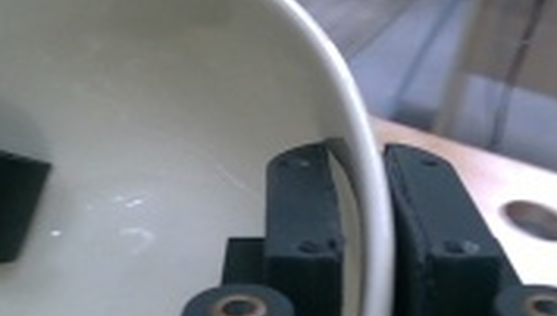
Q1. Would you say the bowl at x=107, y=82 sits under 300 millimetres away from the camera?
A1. Yes

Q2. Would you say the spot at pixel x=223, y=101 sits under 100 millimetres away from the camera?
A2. No

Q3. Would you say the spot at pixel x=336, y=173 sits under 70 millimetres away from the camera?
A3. No

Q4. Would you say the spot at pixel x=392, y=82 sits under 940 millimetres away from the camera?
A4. No

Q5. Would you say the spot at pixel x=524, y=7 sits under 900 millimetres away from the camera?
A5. No

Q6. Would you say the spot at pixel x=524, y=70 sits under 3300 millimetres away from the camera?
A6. Yes

